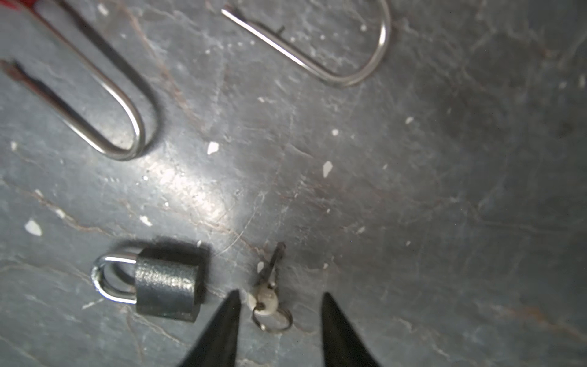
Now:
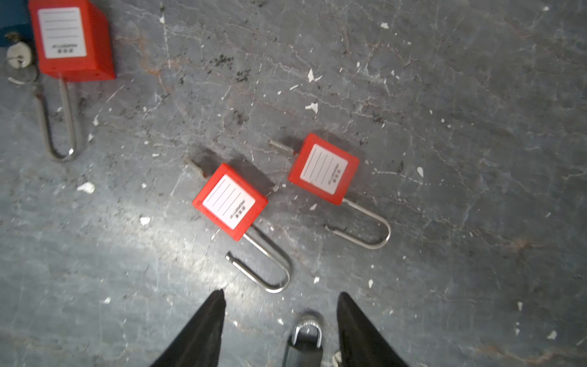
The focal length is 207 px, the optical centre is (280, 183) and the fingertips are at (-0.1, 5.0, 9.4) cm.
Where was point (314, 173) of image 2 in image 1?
out of view
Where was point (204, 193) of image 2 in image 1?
out of view
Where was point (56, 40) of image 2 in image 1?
out of view
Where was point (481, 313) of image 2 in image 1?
[539, 254]
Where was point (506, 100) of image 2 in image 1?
out of view
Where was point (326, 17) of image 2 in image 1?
out of view
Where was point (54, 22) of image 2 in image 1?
out of view
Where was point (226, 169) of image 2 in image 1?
out of view
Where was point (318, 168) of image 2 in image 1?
out of view
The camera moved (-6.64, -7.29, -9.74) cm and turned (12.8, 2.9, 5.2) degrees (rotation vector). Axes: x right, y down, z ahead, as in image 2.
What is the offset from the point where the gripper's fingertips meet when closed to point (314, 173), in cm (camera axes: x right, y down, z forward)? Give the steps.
Same point in image 1: out of view, so can't triangulate
Depth ≈ 16.0 cm
Right of the camera = (x - centre x) · depth / focal length = (314 - 280) · 16.0 / 207 = 2.6 cm
Down from the camera = (y - centre y) · depth / focal length = (173 - 183) · 16.0 / 207 = -0.8 cm
From the fingertips = (right, down, depth) - fingertips = (2.6, -0.8, 16.0) - (-0.1, 5.0, 9.4) = (2.7, -5.8, 6.6) cm
Between the fingers? no
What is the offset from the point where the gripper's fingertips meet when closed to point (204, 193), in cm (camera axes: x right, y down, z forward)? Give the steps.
Same point in image 1: out of view, so can't triangulate
Depth ≈ 15.5 cm
Right of the camera = (x - centre x) · depth / focal length = (204 - 280) · 15.5 / 207 = -5.7 cm
Down from the camera = (y - centre y) · depth / focal length = (193 - 183) · 15.5 / 207 = 0.7 cm
From the fingertips = (right, down, depth) - fingertips = (-5.7, 0.7, 15.5) - (-0.1, 5.0, 9.4) = (-5.6, -4.3, 6.1) cm
Between the fingers? no
